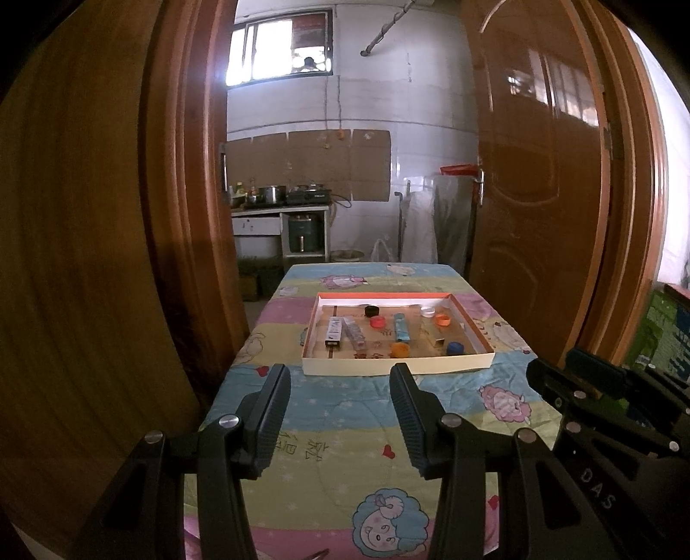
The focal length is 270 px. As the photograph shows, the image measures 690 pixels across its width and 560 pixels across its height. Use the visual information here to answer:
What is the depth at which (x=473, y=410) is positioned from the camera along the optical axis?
30.1cm

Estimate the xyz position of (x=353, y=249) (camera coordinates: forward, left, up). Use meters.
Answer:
(2.364, -0.103, 0.470)

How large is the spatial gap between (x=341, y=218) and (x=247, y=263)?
0.91 m

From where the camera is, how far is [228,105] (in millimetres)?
1812

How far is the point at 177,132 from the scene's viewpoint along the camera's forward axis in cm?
23.3

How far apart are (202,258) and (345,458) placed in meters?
0.32

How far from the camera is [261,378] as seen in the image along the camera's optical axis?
14.59 inches

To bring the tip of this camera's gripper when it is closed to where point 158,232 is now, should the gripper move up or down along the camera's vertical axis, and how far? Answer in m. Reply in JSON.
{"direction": "up", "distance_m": 0.124}

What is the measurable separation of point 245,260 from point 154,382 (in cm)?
208.5

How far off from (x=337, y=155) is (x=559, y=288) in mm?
2037

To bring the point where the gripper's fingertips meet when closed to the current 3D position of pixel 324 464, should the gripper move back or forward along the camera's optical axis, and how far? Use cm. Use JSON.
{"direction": "forward", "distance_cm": 11.6}

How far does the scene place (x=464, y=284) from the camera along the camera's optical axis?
0.71 meters

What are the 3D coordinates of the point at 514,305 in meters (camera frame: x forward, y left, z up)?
(0.856, -0.656, -0.016)

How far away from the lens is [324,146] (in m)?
2.02

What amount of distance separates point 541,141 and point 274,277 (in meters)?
1.98

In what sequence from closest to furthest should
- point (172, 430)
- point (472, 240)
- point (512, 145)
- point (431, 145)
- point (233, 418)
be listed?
point (233, 418) < point (172, 430) < point (512, 145) < point (472, 240) < point (431, 145)

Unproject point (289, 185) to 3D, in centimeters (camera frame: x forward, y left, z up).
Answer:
(216.5, 46.9, 102.5)

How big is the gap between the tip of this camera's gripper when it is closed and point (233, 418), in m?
0.07

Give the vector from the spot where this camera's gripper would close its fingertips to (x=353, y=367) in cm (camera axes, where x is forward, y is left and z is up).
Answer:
(24.2, -1.7, -6.0)

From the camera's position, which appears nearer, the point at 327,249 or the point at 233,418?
the point at 233,418

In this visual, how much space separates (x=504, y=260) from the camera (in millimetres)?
928

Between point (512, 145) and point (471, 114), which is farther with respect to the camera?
point (471, 114)

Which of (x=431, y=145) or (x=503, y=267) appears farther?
(x=431, y=145)

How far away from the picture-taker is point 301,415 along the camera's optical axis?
31.1 cm

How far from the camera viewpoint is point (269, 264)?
215.5cm

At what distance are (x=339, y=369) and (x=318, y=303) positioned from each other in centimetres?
21.0

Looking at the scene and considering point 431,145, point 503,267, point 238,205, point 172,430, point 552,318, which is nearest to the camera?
point 172,430
